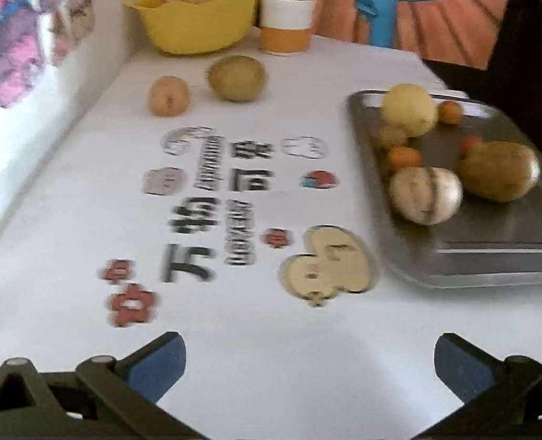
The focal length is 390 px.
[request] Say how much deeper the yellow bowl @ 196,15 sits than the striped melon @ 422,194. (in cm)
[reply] 21.5cm
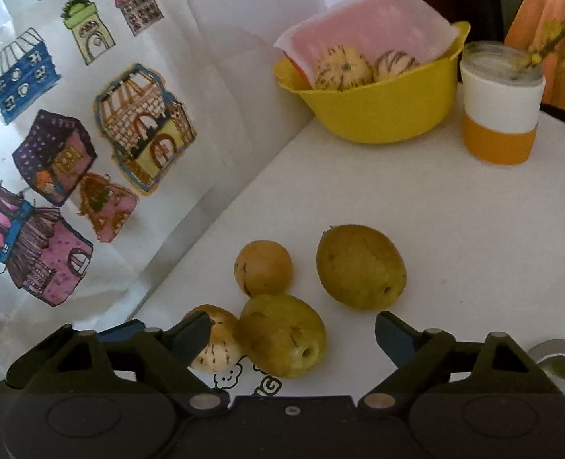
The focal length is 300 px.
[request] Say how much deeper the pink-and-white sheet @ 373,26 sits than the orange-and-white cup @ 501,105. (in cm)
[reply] 5.4cm
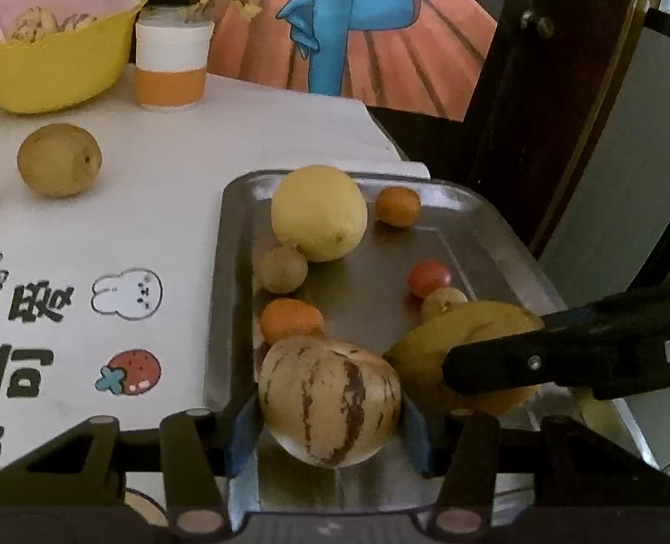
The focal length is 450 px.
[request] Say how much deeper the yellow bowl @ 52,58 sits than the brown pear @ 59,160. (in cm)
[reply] 6.8cm
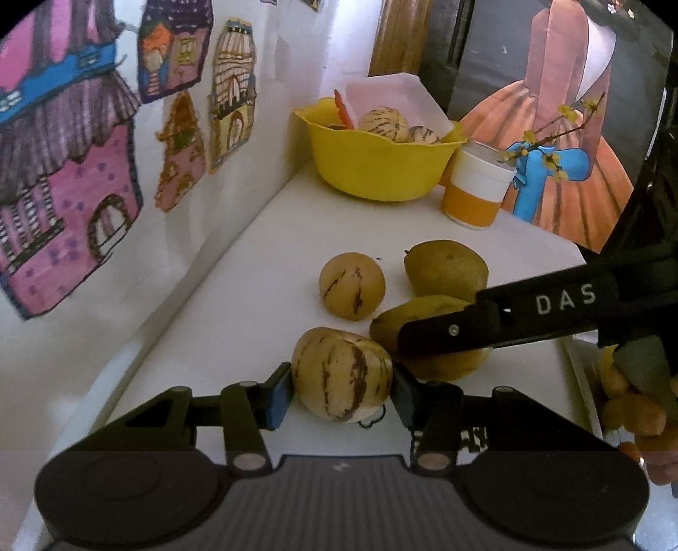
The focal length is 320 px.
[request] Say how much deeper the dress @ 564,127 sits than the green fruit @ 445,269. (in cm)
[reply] 31.3cm
